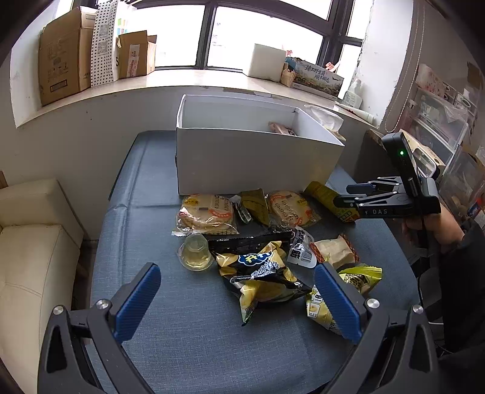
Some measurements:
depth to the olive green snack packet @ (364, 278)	17 cm.
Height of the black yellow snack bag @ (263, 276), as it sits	5 cm.
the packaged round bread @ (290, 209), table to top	2 cm.
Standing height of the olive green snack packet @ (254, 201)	3 cm.
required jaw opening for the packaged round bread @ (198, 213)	8 cm.
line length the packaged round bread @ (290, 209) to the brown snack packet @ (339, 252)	11 cm.
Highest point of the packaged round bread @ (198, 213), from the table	3 cm.
